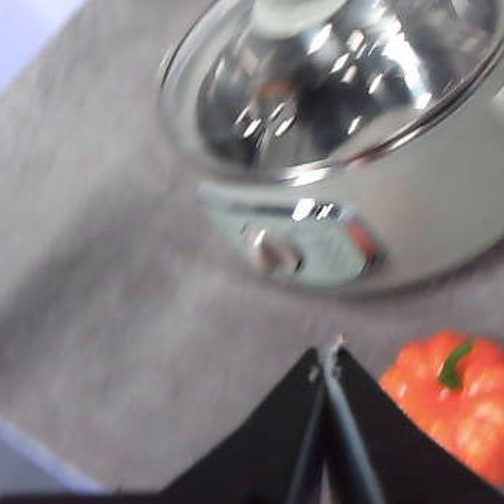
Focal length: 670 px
- In your own frame, how far and which ways do you need to move to touch the pumpkin at (465, 398)? (Unit: inches)
- Estimate: 2.7 inches right, 4.9 inches down and 6.5 inches forward.
